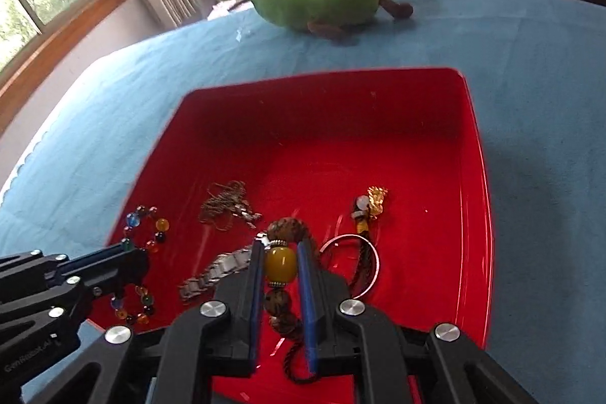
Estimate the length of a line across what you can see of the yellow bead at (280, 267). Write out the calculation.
Real size ~ 1.4 cm
Edges: (280, 246), (280, 283)
Apparent size = 283 - 246 = 37 px
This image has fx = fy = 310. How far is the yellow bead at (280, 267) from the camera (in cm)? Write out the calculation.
Depth = focal length * real size / apparent size = 310 * 1.4 / 37 = 11.7 cm
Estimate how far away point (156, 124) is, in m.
0.41
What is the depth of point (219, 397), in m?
0.18
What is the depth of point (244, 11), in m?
0.55
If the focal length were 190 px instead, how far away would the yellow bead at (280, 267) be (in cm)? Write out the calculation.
Depth = focal length * real size / apparent size = 190 * 1.4 / 37 = 7.2 cm
